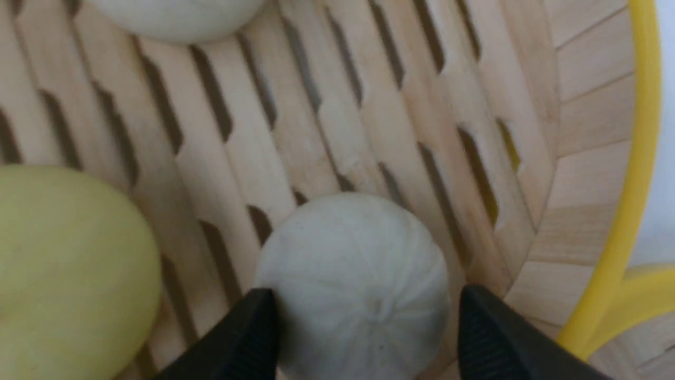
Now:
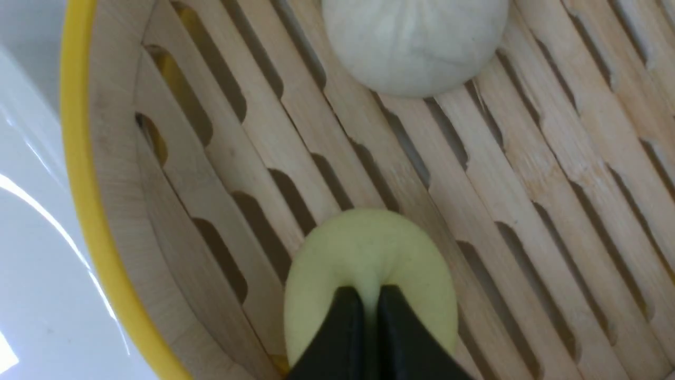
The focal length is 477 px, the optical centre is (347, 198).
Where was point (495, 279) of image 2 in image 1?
[235, 266]
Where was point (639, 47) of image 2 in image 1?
[434, 51]
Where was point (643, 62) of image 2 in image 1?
[438, 66]
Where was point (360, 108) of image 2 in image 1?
[111, 50]
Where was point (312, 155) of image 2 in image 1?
[40, 92]
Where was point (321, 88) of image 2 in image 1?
[72, 16]
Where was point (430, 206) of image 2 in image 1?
[175, 174]
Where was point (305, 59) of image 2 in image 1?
out of view
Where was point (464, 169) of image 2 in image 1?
[224, 141]
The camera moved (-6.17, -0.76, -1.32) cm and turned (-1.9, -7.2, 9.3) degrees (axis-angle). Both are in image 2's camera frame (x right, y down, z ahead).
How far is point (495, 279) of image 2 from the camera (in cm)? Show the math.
In image 1: (235, 266)
Lens distortion: small
Without the rotation = (235, 266) rotated by (1.9, 7.2, -9.3) degrees = (308, 261)
Parallax in x = 308 - 495 = -187 px
Pixels from centre = 308 - 347 = -39 px
Depth = (focal length * move right - pixels from centre * move ahead) / parallax = (477 * (-6.17) - (-39) * (-1.32)) / (-187) = (-2943.09 - 51.48) / (-187) = -2994.57 / (-187) = 16.0 cm
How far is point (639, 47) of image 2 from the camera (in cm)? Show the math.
In image 1: (434, 51)
Lens distortion: small
Without the rotation = (434, 51) rotated by (1.9, 7.2, -9.3) degrees = (471, 11)
Parallax in x = 471 - 639 = -168 px
Pixels from centre = 471 - 347 = 124 px
Depth = (focal length * move right - pixels from centre * move ahead) / parallax = (477 * (-6.17) - 124 * (-1.32)) / (-168) = (-2943.09 - (-163.68)) / (-168) = -2779.41 / (-168) = 16.5 cm
